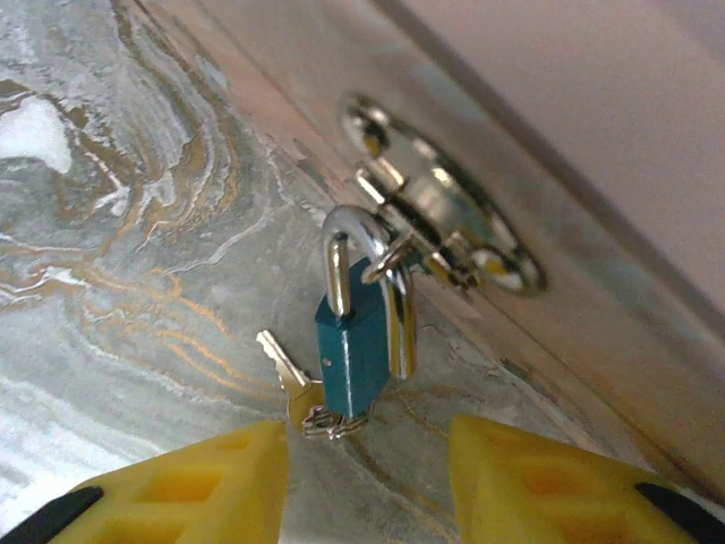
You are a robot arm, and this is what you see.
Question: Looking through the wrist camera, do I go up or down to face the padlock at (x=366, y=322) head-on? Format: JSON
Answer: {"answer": "up"}

